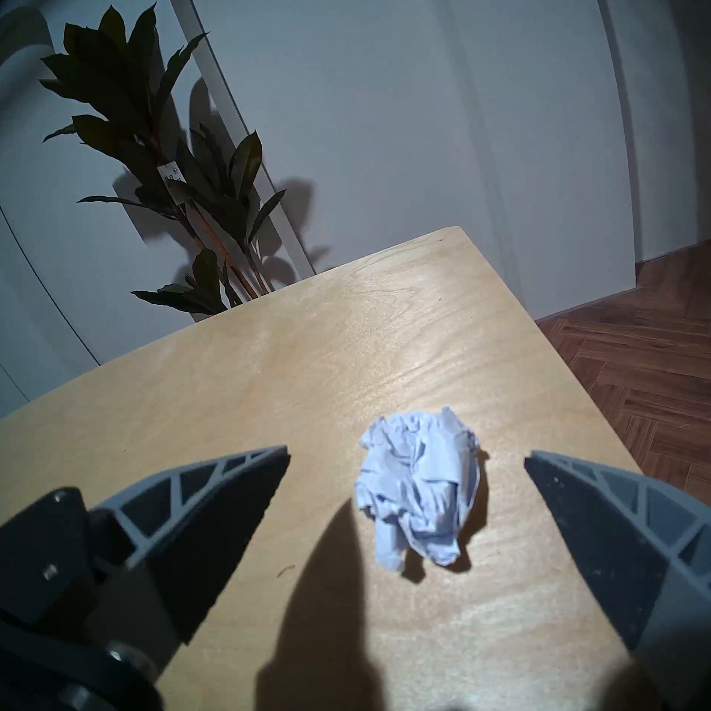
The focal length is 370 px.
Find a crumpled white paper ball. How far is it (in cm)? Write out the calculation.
Location: (417, 485)
Edges: (355, 498), (479, 482)
Size in pixels = √((479 − 355)² + (498 − 482)²) = 125 px
Real size ≈ 3.9 cm
Distance from the camera = focal length × real size / size in pixels = 370 × 3.9 / 125 = 11.5 cm
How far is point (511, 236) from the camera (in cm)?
133.9
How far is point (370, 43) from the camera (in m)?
1.133
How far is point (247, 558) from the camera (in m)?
0.133
